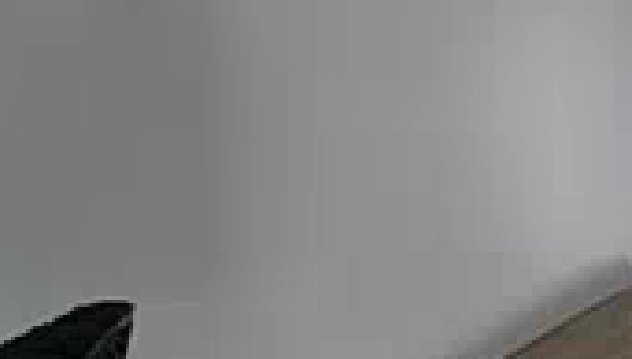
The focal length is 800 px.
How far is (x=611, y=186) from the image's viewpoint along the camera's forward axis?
1.176ft

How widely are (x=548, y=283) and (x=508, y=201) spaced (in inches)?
2.20

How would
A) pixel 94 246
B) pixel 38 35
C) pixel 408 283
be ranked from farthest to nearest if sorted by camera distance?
pixel 408 283
pixel 94 246
pixel 38 35

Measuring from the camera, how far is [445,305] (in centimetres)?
34.5

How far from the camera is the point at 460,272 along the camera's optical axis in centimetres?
34.2

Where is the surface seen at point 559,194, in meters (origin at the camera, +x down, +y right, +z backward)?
(0.007, 0.109, -0.347)

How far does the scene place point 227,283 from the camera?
0.298 meters

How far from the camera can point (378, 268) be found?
323mm

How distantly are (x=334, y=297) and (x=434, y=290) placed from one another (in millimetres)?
46

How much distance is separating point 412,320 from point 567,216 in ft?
0.279

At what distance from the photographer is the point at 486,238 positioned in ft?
1.115

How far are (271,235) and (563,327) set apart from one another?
0.167 metres

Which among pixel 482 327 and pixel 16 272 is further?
pixel 482 327

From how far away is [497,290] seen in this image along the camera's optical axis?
1.166 ft

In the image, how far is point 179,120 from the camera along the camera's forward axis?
26.6 centimetres

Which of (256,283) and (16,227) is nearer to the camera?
(16,227)

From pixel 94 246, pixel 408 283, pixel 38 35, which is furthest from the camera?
pixel 408 283

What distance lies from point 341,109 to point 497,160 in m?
0.078

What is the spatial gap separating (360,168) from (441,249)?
0.058 meters

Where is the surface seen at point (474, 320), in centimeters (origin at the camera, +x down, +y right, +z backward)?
(6.2, 7.1, -35.7)

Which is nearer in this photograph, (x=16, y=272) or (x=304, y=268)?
(x=16, y=272)

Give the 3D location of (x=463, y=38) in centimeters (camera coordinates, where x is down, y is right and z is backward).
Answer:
(-5.3, 5.6, -29.4)

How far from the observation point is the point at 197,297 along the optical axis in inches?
11.64
